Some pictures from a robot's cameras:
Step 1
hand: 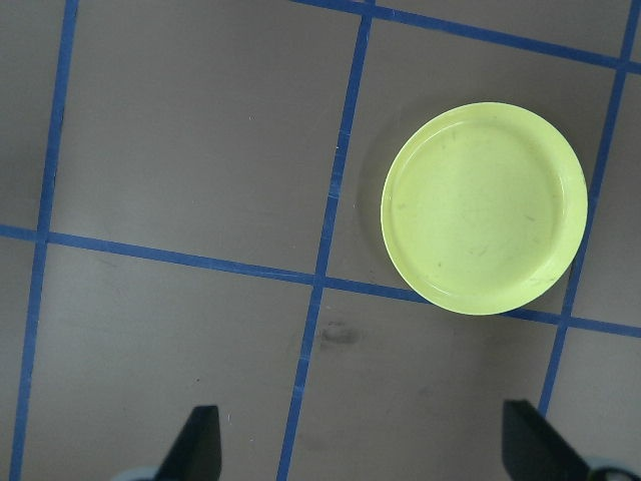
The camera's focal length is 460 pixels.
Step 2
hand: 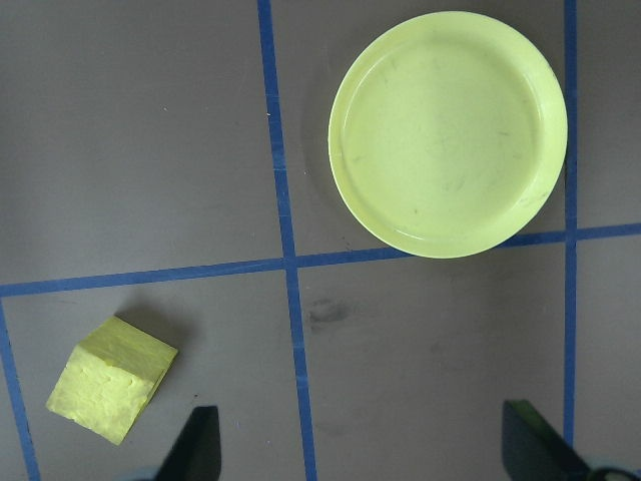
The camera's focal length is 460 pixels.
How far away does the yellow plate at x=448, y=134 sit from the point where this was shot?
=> 0.367 m
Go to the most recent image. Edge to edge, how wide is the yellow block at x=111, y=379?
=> 0.064 m
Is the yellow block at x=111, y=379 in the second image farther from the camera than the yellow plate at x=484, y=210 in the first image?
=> no
